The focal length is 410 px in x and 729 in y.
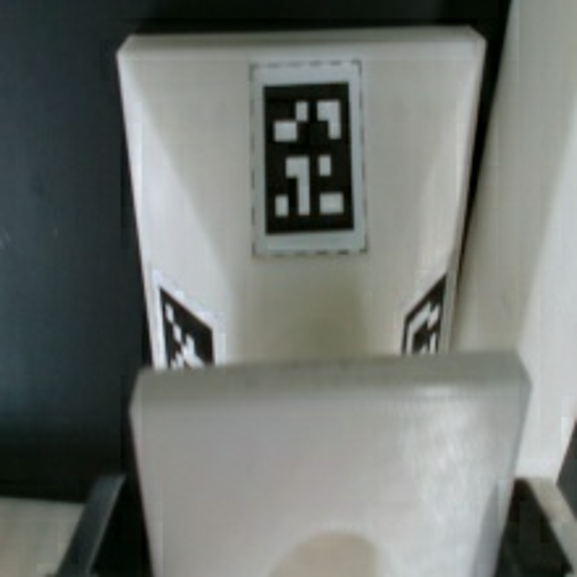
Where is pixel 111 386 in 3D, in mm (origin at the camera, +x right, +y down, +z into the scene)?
(-56, 17, 131)

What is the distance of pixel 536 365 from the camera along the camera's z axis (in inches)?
3.80

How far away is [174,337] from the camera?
0.301 ft

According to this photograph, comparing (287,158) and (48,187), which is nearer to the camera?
(287,158)

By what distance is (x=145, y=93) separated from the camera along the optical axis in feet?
0.308

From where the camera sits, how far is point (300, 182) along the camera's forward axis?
0.082m

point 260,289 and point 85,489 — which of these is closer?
point 260,289

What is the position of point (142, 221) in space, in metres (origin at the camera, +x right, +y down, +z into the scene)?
(-0.031, -0.008, 0.088)

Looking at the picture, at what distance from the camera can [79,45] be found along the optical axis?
0.338ft

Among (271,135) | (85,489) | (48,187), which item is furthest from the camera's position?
(85,489)

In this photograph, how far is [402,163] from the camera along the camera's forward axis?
0.273 ft

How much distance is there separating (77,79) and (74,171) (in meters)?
0.014

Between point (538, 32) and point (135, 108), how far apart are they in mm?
90

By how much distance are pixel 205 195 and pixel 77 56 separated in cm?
4.7

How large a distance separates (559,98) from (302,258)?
0.055m

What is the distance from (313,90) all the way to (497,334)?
0.192 feet

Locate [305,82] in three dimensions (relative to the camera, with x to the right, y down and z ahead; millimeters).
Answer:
(3, -22, 80)

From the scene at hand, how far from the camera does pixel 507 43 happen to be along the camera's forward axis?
0.102 m

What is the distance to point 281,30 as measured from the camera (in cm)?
10.4

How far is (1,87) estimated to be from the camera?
10.5 cm

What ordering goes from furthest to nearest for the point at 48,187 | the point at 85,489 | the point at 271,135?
1. the point at 85,489
2. the point at 48,187
3. the point at 271,135

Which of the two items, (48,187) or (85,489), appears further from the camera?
(85,489)
